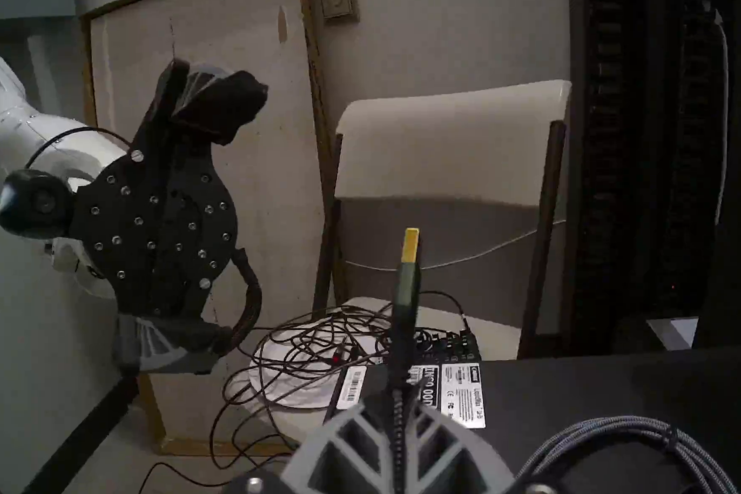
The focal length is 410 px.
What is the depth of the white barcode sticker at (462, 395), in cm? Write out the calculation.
True size ≈ 3.1 cm
Endpoints: (440, 397), (482, 394)
Apparent size = sqrt((482 - 440)^2 + (397 - 394)^2) = 42 px
Depth = focal length * true size / apparent size = 410 * 3.1 / 42 = 30.3 cm
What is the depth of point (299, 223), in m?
0.977
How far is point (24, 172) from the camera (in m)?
0.171
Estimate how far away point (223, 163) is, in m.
0.964
